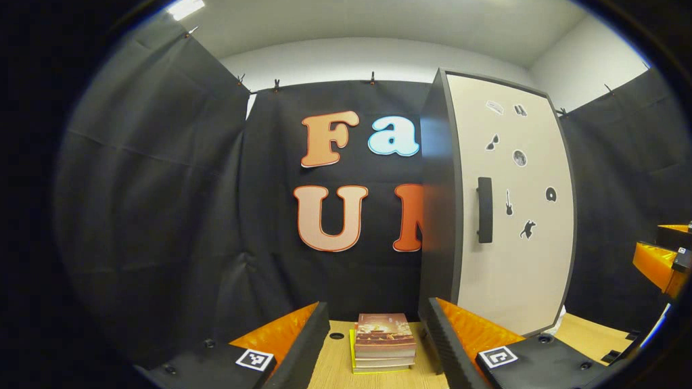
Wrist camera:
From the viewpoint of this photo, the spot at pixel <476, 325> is 0.086m away.
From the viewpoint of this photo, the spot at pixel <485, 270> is 0.377m away.
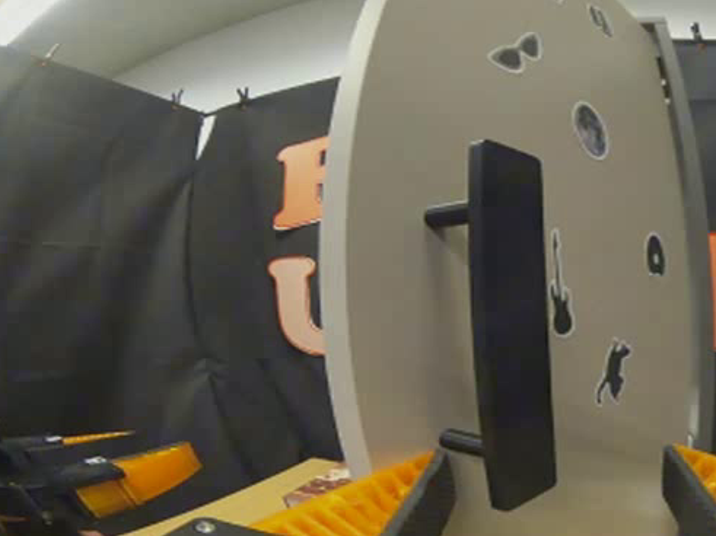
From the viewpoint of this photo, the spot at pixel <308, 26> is 1.340m away.
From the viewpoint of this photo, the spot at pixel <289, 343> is 1.314m away.
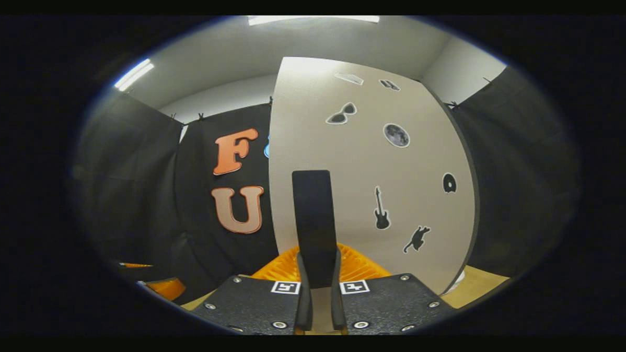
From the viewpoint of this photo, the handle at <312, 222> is 0.129m away.
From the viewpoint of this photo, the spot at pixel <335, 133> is 0.186m away.
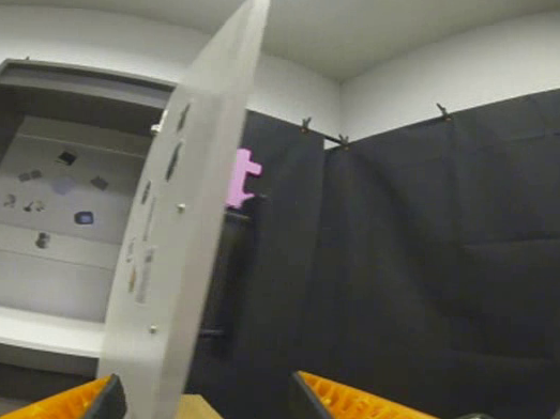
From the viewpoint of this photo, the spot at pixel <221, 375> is 0.991m away.
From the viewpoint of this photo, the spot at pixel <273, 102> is 1.729m away.
